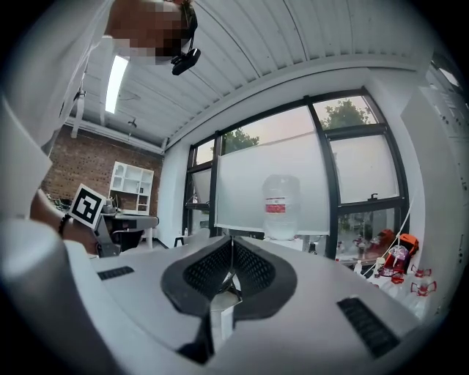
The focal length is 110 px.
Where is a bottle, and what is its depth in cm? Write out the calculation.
Position in the image: (281, 189)
Edge pixels: (264, 207), (300, 207)
Apparent size = 300 − 264 = 36 px
Physical size ≈ 23.6 cm
Depth = focal length × physical size / apparent size = 110 × 23.6 / 36 = 72.1 cm
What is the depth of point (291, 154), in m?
1.276
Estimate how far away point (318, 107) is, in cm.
113.3
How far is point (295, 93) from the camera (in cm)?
117.4
